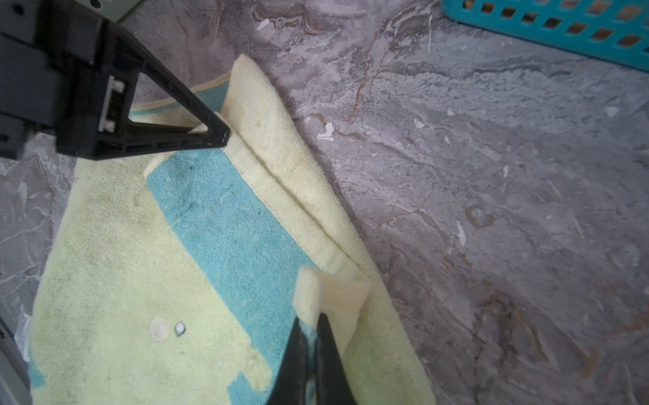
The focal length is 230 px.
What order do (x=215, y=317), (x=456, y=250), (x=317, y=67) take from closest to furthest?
(x=456, y=250) < (x=215, y=317) < (x=317, y=67)

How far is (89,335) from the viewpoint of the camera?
0.172m

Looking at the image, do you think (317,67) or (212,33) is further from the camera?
(212,33)

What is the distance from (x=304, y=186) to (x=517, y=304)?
0.424 ft

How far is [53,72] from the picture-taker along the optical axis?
9.7cm

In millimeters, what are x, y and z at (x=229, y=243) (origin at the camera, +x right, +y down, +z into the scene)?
(-53, 28, 152)

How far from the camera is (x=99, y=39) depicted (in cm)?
10.1

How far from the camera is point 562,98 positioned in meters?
0.129

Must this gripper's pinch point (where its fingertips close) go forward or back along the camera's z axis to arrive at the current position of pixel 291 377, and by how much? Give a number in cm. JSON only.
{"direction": "back", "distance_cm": 3.1}

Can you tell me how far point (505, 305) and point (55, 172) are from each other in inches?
15.61

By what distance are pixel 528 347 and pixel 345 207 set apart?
0.112 m

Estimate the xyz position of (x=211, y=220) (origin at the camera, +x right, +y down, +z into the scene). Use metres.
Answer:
(-0.068, 0.014, 0.159)

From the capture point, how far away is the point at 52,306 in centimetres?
17.9

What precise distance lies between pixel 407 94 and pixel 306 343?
0.151m

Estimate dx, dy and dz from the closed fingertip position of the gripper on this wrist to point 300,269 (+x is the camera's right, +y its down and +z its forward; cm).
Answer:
(-0.4, -1.4, 3.1)

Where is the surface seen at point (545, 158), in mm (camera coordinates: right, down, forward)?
(131, -21, 125)

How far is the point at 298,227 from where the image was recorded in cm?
14.5

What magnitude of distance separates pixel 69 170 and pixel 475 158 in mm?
358

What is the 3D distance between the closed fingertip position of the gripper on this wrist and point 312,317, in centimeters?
1.2

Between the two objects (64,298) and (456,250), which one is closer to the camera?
(456,250)

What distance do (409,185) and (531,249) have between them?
6.8 centimetres

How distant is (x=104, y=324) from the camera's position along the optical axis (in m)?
0.172

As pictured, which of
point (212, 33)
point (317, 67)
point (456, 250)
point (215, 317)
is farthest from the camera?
point (212, 33)

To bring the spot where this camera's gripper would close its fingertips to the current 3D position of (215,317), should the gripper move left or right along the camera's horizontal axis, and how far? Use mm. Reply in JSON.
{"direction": "left", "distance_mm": 60}

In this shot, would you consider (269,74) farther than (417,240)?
Yes

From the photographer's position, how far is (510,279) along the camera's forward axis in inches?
4.69

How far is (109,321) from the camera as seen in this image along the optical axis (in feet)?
0.563
